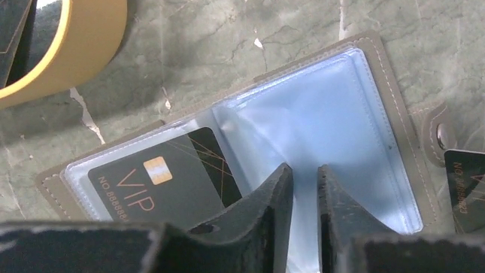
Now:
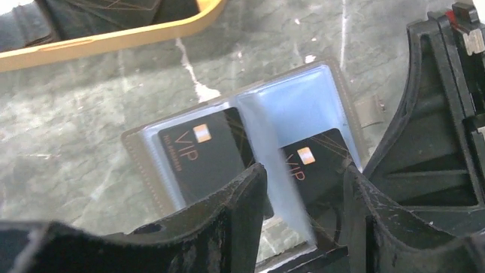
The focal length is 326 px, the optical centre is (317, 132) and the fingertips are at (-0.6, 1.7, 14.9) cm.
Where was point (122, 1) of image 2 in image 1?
out of view
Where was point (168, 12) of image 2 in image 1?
[37, 50]
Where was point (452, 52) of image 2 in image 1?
out of view
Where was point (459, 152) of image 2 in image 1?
out of view
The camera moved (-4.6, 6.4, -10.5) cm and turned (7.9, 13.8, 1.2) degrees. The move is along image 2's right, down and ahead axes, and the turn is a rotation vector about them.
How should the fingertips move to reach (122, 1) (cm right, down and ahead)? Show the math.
Match in image 1: out of view, so can't triangulate
Estimated depth ≈ 19.9 cm
Right of the camera ≈ -12.1 cm
Down from the camera ≈ -8.2 cm
Offset = (right, down, depth) − fingertips = (-12.1, -8.2, 19.9) − (-0.6, 1.7, 14.9) = (-11.5, -9.9, 5.0) cm
Between the fingers? no
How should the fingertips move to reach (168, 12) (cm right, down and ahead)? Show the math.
Match in image 1: (37, 50)
Lens distortion: small
Corrected for the turn = (37, 50) rotated by (-7.9, -13.8, -1.2) degrees = (-129, 88)
Parallax in x = -129 − 168 = -297 px
Pixels from centre = -129 − 317 = -446 px
Depth = (focal length × move right − pixels from centre × move ahead) ÷ parallax = (326 × (-4.6) − (-446) × (-10.5)) ÷ (-297) = (-1499.6 − 4683) ÷ (-297) = -6182.6 ÷ (-297) = 20.8 cm
Right of the camera ≈ -9.6 cm
Down from the camera ≈ -7.8 cm
Offset = (right, down, depth) − fingertips = (-9.6, -7.8, 20.8) − (-0.6, 1.7, 14.9) = (-9.0, -9.5, 5.9) cm
Between the fingers? no
